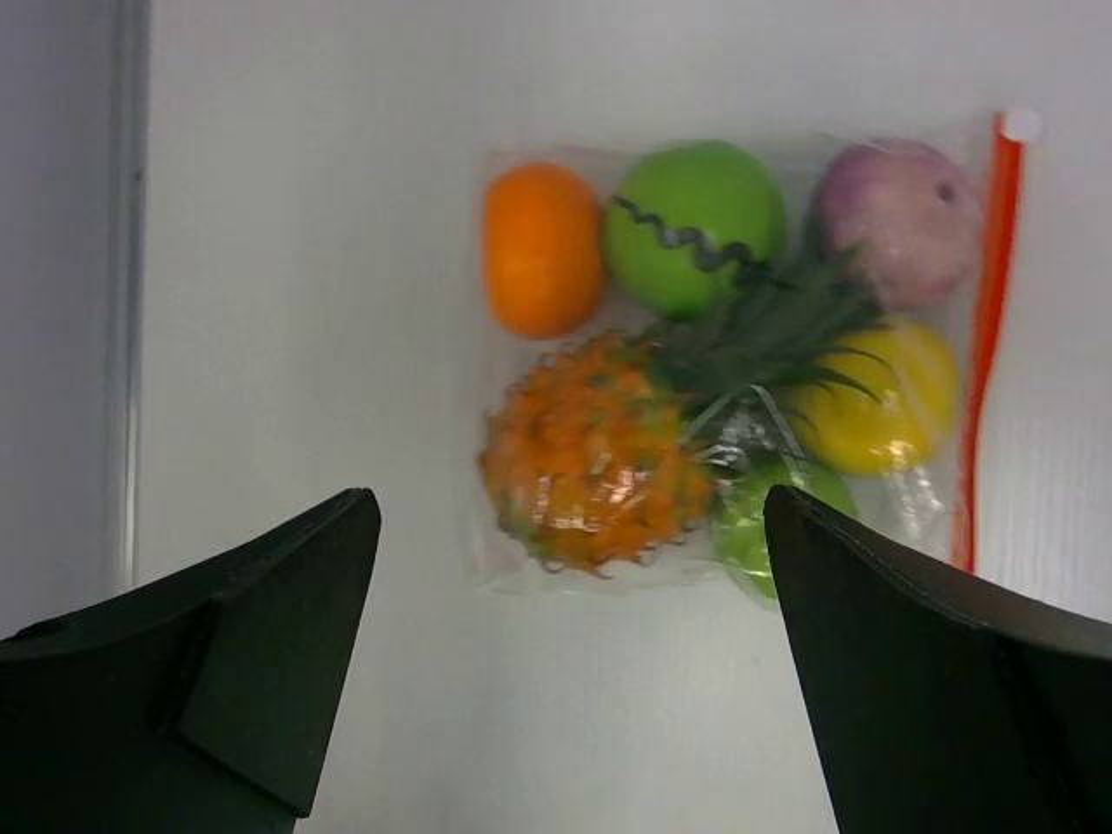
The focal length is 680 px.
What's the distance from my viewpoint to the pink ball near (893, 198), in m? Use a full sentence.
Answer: Seen from the camera, the pink ball near (893, 198) lies at a depth of 0.279 meters.
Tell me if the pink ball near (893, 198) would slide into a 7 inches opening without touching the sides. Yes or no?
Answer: Yes
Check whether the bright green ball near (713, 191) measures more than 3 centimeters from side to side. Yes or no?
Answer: Yes
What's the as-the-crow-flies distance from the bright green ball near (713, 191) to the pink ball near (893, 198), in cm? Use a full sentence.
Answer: The distance separating the bright green ball near (713, 191) and the pink ball near (893, 198) is roughly 7.4 centimeters.
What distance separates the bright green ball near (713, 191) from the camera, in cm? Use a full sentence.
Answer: Relative to the camera, the bright green ball near (713, 191) sits at a depth of 28.3 centimeters.
